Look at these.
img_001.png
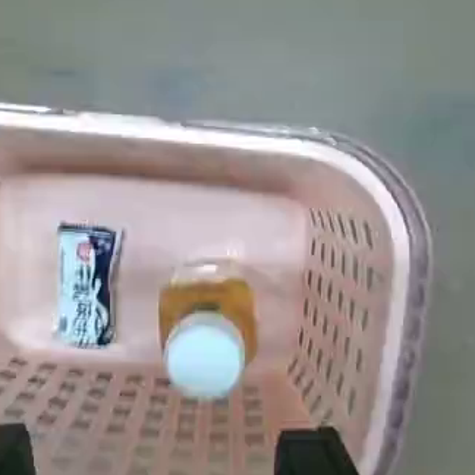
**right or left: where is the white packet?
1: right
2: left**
2

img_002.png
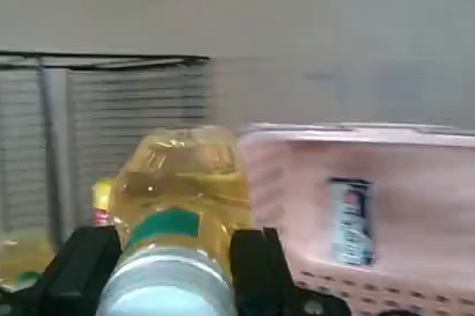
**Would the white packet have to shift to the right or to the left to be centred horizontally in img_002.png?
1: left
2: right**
1

